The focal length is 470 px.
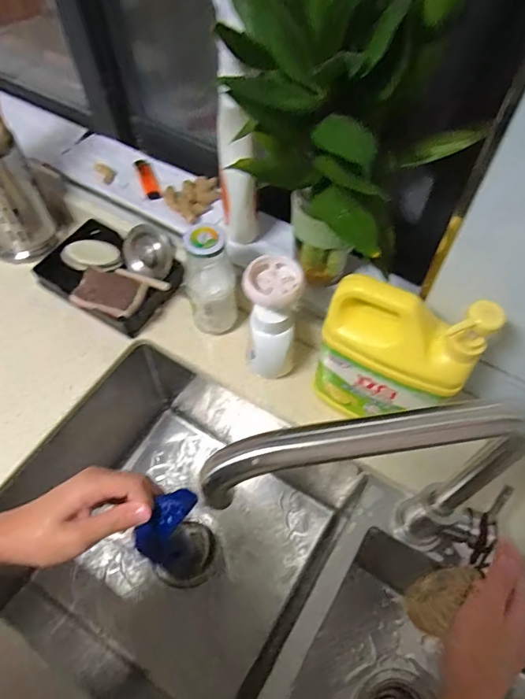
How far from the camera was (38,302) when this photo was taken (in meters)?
0.702

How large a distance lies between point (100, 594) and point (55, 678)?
22.8 centimetres

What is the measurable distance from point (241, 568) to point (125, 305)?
430mm

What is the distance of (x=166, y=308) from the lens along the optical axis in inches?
27.46

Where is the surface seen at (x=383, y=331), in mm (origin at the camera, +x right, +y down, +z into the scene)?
(115, -18, 445)

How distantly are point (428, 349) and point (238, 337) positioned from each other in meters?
0.309

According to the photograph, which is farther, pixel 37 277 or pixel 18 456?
pixel 37 277

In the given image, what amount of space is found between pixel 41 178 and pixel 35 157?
0.187ft

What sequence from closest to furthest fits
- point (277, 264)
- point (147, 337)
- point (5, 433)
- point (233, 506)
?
point (277, 264)
point (5, 433)
point (147, 337)
point (233, 506)

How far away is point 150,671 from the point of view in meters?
0.648

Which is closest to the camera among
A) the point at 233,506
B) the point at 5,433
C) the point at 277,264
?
the point at 277,264

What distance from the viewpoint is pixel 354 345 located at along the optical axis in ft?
1.490

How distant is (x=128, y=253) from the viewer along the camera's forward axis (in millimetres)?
706

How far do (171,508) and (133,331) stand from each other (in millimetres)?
340

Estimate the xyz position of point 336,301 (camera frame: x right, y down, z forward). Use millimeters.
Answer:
(71, -46, 448)

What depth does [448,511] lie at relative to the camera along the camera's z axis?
46.5 cm

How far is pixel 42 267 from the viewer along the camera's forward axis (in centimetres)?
69.9

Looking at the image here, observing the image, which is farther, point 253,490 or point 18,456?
point 253,490

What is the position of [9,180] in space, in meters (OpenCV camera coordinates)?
(-0.349, -0.233, 0.645)

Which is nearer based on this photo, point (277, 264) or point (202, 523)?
point (277, 264)

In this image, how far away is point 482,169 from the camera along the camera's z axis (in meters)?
0.360

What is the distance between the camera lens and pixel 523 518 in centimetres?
53.5

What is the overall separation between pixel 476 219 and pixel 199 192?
0.420 metres
